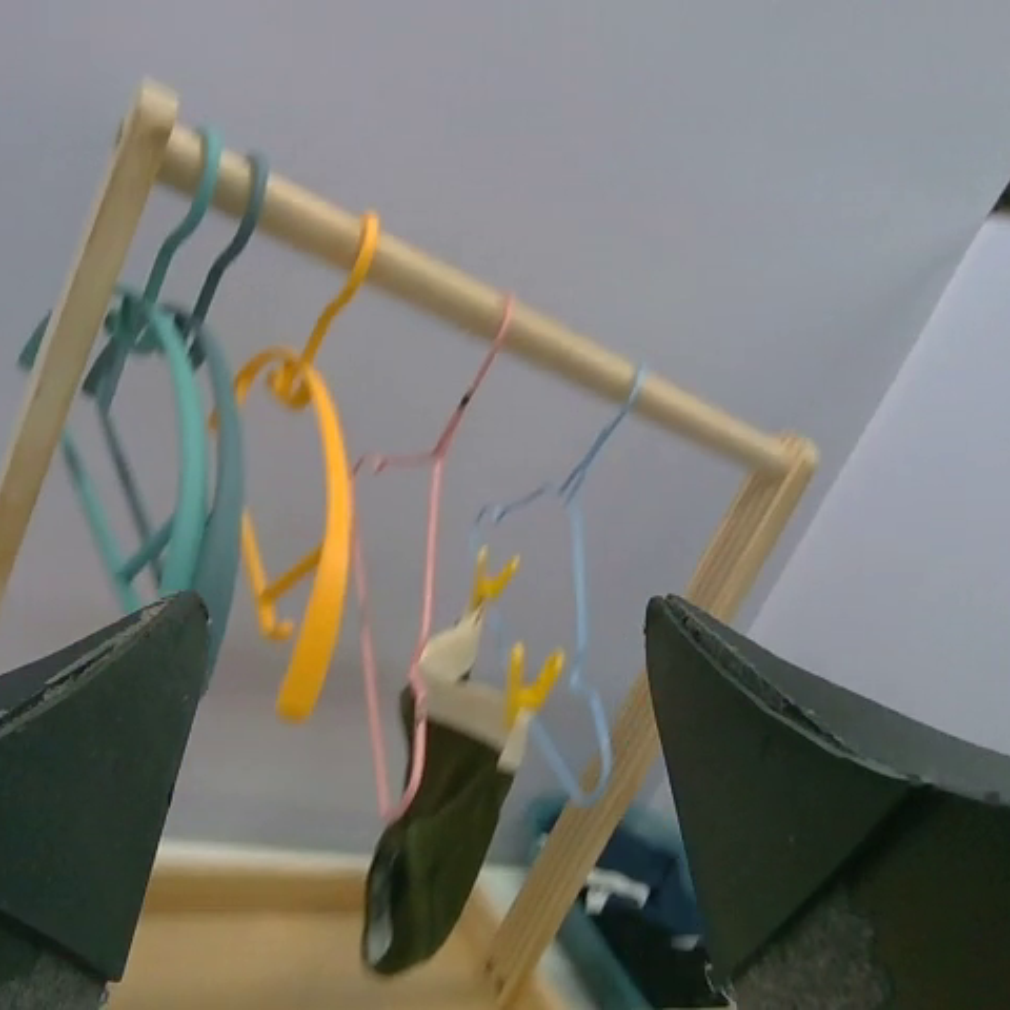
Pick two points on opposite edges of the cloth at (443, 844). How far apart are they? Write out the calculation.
Physical span ≈ 6.8 cm
Opposite edges: (388, 825), (483, 858)
Span in pixels = √((483 - 388)² + (858 - 825)²) = 101 px
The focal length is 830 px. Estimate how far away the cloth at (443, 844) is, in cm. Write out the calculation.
Distance from the camera = focal length · physical span / span in pixels = 830 · 6.8 / 101 = 55.9 cm
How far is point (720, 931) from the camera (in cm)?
10.9
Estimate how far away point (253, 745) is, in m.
0.807
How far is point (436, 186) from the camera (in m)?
0.684
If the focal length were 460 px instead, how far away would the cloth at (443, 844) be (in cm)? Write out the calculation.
Distance from the camera = focal length · physical span / span in pixels = 460 · 6.8 / 101 = 31.0 cm
